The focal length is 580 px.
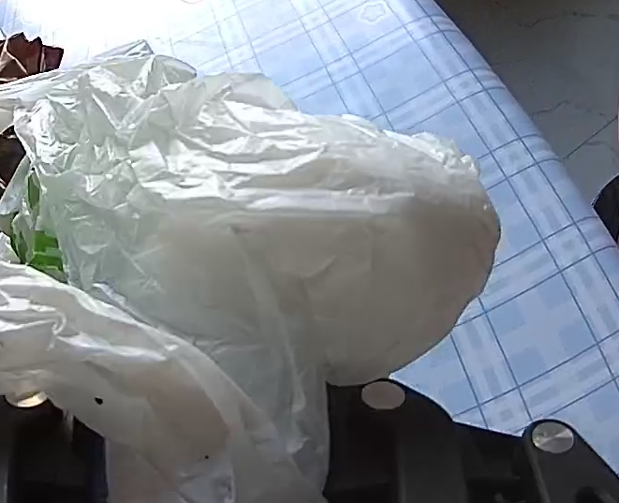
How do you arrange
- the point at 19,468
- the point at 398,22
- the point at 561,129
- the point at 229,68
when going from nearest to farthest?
the point at 19,468 → the point at 398,22 → the point at 229,68 → the point at 561,129

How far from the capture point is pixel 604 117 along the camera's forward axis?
1056 millimetres

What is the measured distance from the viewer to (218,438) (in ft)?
0.246

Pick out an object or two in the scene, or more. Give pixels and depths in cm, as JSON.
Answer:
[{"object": "white plastic bag", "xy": [205, 246], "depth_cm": 8.3}]

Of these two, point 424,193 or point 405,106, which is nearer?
point 424,193

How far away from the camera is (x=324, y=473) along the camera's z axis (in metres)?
0.080

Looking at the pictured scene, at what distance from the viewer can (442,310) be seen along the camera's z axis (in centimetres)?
9.4

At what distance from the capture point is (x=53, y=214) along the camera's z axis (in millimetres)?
92

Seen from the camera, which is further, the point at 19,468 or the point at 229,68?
the point at 229,68

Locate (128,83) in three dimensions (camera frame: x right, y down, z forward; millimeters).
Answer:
(-36, -33, 108)

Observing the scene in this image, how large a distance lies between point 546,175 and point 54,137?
21.2 cm

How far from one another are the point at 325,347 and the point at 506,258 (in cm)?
16.6

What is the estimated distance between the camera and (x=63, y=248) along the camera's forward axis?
89 millimetres

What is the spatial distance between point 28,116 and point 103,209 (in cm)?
3.4

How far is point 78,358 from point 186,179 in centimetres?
3.3

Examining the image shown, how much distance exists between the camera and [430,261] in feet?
0.296

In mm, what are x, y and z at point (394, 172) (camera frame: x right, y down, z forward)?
(14, -12, 90)

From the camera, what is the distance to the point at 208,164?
0.091m
